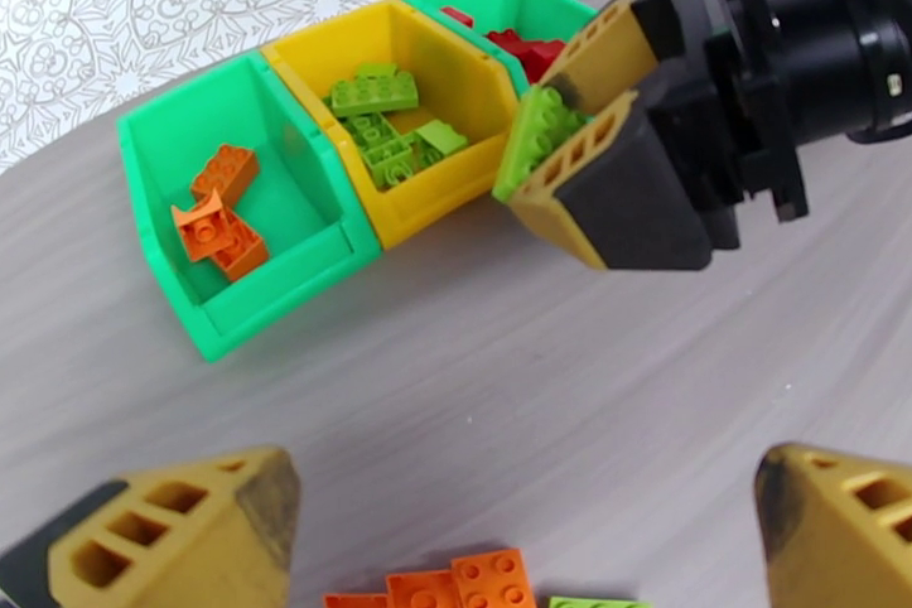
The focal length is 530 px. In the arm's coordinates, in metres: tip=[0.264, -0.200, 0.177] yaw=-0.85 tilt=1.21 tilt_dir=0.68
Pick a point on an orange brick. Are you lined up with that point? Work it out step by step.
Orange brick: at (493, 587)
Going straight down, the gripper lands at: (486, 559)
Error right in the image ≈ 0.004 m
Error up in the image ≈ -0.014 m
Image right, in the arm's axes = (cos(yaw), sin(yaw)) = (cos(-0.85), sin(-0.85)) = (0.660, -0.751)
Image up, in the arm's axes = (-sin(yaw), cos(yaw)) = (0.751, 0.660)
Move = error right * image right + error up * image up = 0.004 * (0.660, -0.751) + (-0.014) * (0.751, 0.660) = (-0.008, -0.012) m
New position = tip + move = (0.264, -0.200) + (-0.008, -0.012) = (0.256, -0.212) m
Length of the move = sqrt((-0.008)^2 + (-0.012)^2) = 0.014 m
Lined up (within 0.02 m)? 0.014 < 0.02, so yes
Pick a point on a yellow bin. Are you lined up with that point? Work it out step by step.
Yellow bin: at (466, 88)
Going straight down, the gripper lands at: (486, 559)
Error right in the image ≈ -0.024 m
Error up in the image ≈ 0.288 m
Image right, in the arm's axes = (cos(yaw), sin(yaw)) = (cos(-0.85), sin(-0.85)) = (0.660, -0.751)
Image up, in the arm's axes = (-sin(yaw), cos(yaw)) = (0.751, 0.660)
Move = error right * image right + error up * image up = -0.024 * (0.660, -0.751) + 0.288 * (0.751, 0.660) = (0.200, 0.208) m
New position = tip + move = (0.264, -0.200) + (0.200, 0.208) = (0.464, 0.008) m
Length of the move = sqrt(0.200^2 + 0.208^2) = 0.289 m
Lined up (within 0.02 m)? 0.289 >= 0.02, so no
